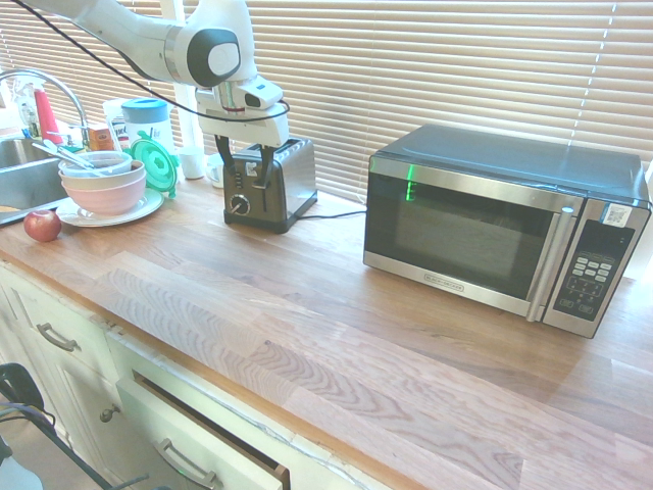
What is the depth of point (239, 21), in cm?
64.8
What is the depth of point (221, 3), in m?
0.62
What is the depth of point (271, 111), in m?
0.72
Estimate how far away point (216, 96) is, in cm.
72.7
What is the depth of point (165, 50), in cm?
60.0
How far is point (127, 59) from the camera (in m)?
0.64
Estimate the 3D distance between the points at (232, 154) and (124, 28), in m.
0.30
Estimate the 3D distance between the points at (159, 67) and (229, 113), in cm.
16.4
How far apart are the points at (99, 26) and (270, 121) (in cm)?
28.6
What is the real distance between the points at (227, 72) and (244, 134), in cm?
15.6
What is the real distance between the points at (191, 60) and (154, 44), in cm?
7.0
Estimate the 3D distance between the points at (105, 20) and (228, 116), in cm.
25.1
